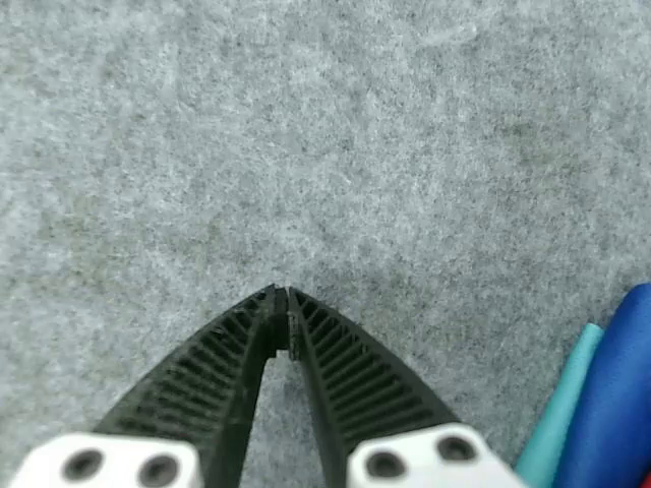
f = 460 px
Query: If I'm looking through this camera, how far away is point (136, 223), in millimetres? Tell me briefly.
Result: Point (136, 223) sits 137 millimetres from the camera.
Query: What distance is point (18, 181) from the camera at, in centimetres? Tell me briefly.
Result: Point (18, 181) sits 13.5 centimetres from the camera.
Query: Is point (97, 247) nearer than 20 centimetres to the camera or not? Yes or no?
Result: Yes.
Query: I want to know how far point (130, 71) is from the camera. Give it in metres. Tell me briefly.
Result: Relative to the camera, point (130, 71) sits at a depth of 0.140 metres.
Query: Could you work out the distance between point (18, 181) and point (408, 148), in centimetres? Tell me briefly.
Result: Taking depth into account, point (18, 181) and point (408, 148) are 11.7 centimetres apart.
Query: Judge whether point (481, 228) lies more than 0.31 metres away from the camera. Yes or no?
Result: No.
